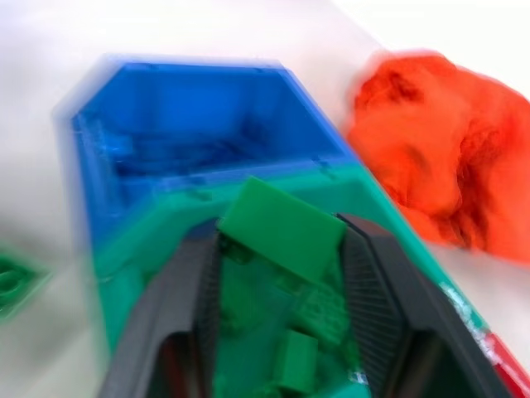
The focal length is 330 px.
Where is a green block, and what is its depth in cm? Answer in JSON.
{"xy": [280, 227], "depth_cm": 8.8}
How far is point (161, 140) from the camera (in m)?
0.26
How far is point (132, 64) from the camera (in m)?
0.22
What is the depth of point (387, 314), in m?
0.06
